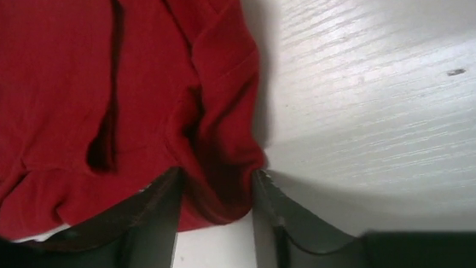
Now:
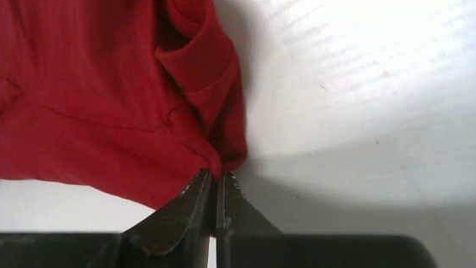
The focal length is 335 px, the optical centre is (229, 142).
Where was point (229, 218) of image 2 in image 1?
on the gripper
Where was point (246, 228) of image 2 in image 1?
on the gripper
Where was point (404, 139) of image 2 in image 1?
out of view
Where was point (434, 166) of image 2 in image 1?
out of view
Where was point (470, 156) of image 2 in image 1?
out of view
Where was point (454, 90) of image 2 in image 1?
out of view
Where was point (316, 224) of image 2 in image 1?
out of view
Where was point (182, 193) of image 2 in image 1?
on the gripper
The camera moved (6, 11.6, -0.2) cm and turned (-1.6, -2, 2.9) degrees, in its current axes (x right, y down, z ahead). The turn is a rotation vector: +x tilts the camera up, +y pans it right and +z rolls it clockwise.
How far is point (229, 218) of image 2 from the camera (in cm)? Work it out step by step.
In image 1: it moves with the camera, so can't triangulate
Depth by eye ≈ 9.0 cm
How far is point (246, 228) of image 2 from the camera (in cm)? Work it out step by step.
In image 1: it moves with the camera, so can't triangulate
Depth by eye ≈ 8.4 cm
